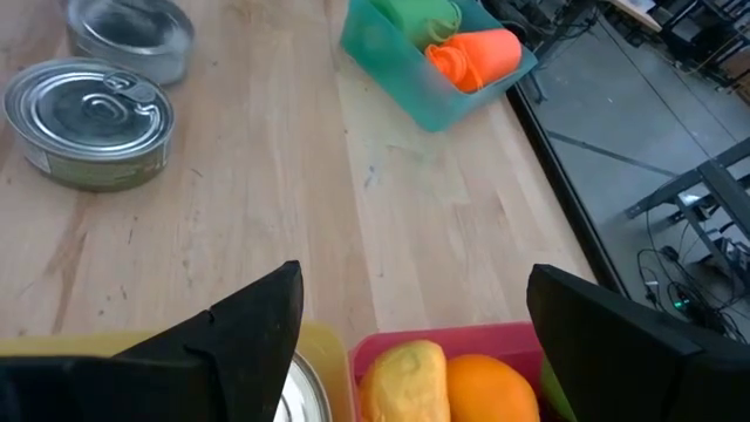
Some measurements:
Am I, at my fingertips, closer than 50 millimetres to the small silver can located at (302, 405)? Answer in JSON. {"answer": false}
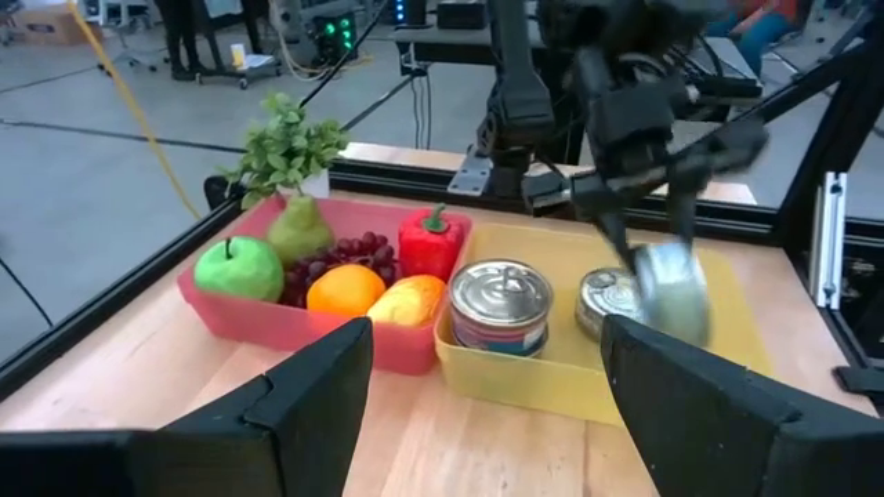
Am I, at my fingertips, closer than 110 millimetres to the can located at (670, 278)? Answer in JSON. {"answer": false}
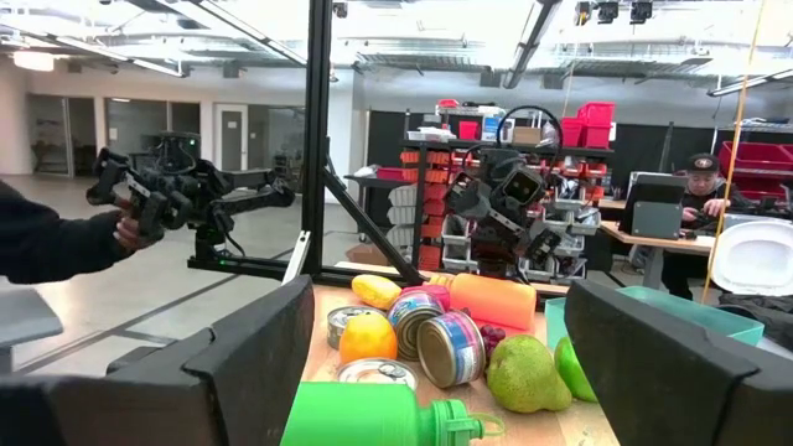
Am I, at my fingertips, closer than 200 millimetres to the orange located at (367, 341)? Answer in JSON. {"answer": false}
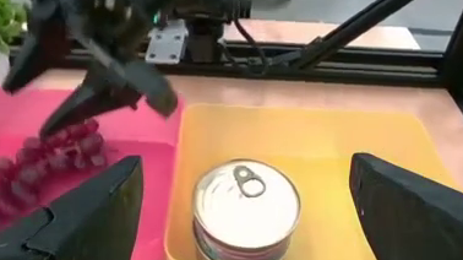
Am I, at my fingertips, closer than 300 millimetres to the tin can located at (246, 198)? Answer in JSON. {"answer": true}
